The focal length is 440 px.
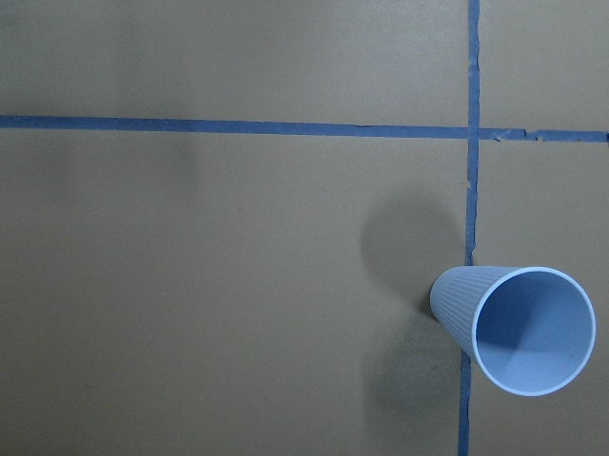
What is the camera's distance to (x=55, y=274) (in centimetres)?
35.3

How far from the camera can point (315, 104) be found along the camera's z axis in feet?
1.20

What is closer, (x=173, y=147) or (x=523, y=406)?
(x=173, y=147)

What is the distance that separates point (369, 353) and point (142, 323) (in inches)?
7.53

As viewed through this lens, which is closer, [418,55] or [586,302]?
[586,302]

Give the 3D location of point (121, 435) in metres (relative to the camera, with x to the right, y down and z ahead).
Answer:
(-0.151, 0.169, 0.363)

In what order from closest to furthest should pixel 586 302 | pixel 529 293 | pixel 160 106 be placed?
pixel 586 302 → pixel 529 293 → pixel 160 106

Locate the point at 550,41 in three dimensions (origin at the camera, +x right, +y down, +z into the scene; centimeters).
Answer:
(21.4, -16.5, 38.4)

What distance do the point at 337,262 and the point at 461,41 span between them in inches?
8.51

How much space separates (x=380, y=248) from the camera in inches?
14.84

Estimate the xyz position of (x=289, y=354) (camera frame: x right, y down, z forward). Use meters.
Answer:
(-0.013, 0.105, 0.373)

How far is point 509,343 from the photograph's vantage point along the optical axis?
1.108 ft

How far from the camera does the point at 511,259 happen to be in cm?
38.8

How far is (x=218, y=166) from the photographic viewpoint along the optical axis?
0.36 metres

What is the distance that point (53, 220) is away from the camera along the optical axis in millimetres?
351

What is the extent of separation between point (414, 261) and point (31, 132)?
328 mm

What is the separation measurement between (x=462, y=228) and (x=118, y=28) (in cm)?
32.7

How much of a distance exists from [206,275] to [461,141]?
243mm

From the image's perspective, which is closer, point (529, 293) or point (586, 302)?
point (586, 302)

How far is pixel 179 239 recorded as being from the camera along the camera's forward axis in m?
0.36

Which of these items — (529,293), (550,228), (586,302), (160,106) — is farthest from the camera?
(550,228)

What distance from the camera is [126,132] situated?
35.4cm

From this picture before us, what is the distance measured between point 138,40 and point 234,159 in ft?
0.39
